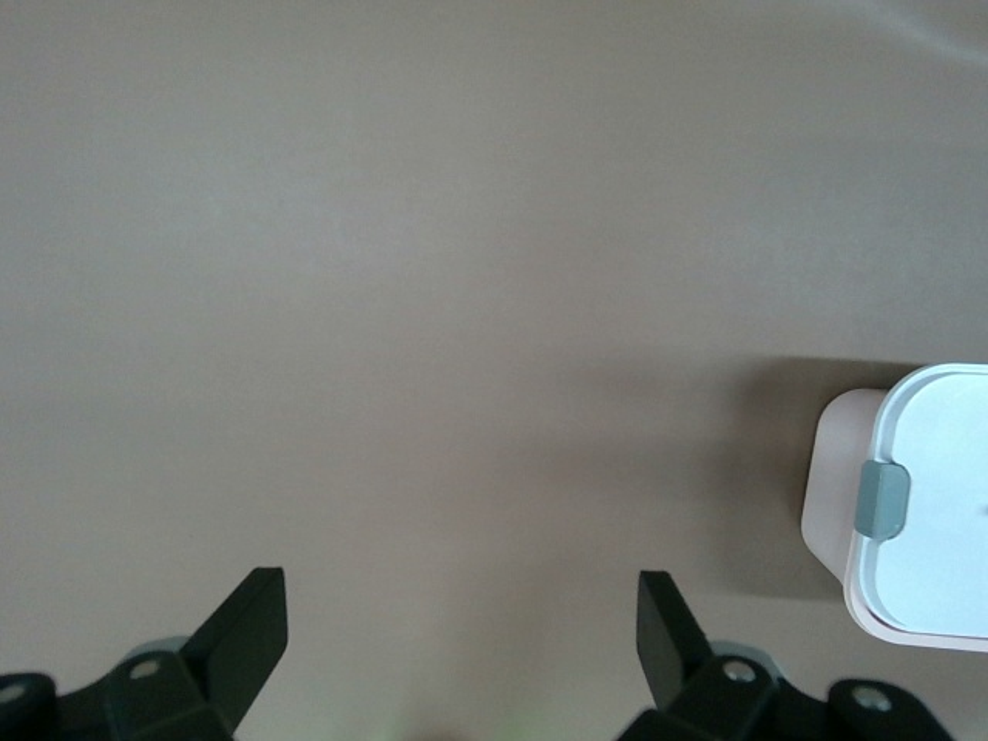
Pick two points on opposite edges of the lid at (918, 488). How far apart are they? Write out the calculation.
Actual size: about 23.1 cm
Edges: (918, 371), (918, 632)
Apparent size = 632 - 371 = 261 px
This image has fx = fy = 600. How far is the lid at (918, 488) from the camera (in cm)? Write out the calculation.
Distance from the camera = focal length * actual size / apparent size = 600 * 23.1 / 261 = 53.1 cm
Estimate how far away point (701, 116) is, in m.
0.603
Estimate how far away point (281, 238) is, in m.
0.614
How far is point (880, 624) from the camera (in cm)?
52.6
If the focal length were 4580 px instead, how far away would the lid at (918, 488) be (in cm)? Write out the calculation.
Distance from the camera = focal length * actual size / apparent size = 4580 * 23.1 / 261 = 405.4 cm
